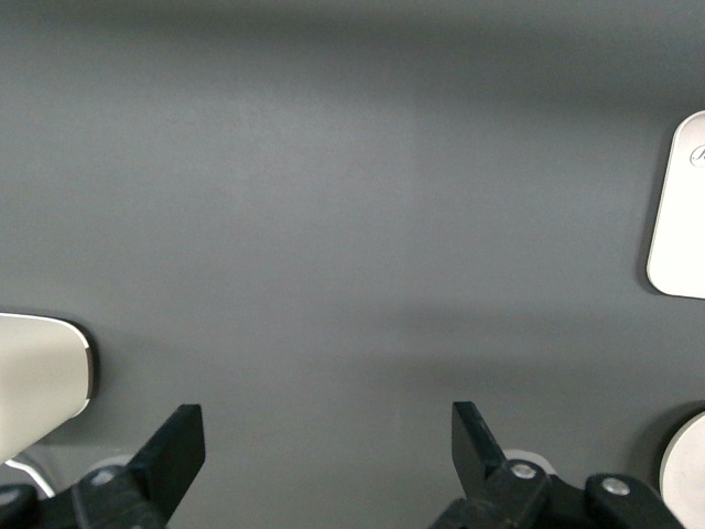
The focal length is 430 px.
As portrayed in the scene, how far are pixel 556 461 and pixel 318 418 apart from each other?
324mm

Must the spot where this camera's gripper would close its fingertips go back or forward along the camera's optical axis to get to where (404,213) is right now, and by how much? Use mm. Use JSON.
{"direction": "forward", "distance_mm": 365}

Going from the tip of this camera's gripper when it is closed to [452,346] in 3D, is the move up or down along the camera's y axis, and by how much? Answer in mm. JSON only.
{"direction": "down", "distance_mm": 37}

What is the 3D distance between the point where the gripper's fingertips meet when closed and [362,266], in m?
0.381

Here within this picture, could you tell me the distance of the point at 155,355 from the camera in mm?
561

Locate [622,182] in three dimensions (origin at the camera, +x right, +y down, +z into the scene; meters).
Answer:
(0.326, -0.106, 0.518)

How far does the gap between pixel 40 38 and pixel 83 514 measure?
24.40 inches

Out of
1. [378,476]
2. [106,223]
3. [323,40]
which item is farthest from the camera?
[378,476]

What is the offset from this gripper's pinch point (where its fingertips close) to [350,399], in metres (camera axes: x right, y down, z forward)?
(0.004, 0.110, 0.399)

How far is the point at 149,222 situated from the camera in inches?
21.15

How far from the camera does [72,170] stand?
0.530m

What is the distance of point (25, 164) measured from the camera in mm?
530

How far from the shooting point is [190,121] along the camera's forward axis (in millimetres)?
519

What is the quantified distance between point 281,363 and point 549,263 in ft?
1.195

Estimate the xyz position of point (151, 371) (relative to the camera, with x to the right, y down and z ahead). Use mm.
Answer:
(-272, 137, 564)

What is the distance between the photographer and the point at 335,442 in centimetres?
57.2

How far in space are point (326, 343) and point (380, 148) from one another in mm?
254

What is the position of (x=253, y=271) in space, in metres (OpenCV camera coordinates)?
(-0.130, 0.003, 0.543)

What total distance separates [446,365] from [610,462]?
261 millimetres

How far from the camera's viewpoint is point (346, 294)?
54.4 cm

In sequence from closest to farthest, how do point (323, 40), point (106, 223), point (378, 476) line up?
1. point (323, 40)
2. point (106, 223)
3. point (378, 476)

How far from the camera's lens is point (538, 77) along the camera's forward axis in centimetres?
50.4

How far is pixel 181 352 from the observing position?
55.9 cm

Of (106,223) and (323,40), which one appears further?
(106,223)

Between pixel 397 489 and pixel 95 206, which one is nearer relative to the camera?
pixel 95 206

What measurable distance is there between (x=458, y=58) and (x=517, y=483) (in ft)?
1.668

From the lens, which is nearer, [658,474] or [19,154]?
[19,154]
